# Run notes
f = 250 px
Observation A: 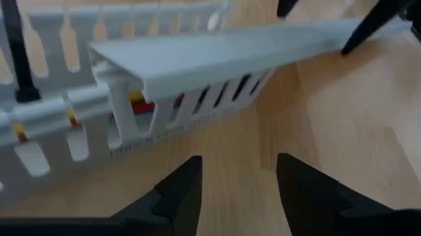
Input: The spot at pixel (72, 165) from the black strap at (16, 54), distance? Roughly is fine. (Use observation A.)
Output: 5 cm.
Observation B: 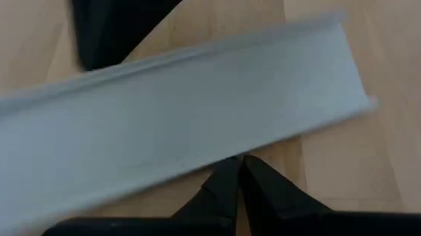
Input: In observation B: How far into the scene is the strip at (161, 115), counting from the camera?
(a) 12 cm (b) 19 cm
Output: (a)
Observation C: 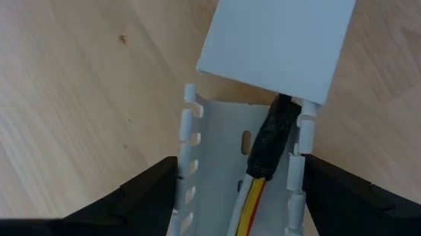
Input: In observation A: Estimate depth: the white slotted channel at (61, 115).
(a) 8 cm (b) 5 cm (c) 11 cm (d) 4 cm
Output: (a)
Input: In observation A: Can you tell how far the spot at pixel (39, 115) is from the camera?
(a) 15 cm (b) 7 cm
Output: (b)
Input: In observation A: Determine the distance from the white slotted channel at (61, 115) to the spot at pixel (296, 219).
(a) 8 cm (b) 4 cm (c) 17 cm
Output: (a)
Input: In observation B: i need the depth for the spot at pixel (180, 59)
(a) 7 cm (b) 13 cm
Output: (b)
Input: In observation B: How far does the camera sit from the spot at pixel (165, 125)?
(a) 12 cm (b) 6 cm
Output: (a)
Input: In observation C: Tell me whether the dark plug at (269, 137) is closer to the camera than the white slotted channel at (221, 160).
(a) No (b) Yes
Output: (b)
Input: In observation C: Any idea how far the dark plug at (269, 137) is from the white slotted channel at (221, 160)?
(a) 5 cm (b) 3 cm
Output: (b)
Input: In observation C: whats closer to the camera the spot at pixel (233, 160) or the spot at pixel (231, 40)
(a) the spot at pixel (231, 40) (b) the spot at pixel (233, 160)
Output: (a)
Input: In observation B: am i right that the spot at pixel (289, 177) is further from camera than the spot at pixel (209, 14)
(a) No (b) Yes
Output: (a)
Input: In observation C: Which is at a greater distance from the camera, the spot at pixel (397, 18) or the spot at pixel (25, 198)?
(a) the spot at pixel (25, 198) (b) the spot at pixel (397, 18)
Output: (a)
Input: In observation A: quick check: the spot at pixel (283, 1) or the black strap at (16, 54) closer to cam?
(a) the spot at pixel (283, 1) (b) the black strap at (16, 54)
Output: (b)
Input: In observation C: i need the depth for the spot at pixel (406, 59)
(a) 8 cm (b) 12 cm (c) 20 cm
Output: (b)
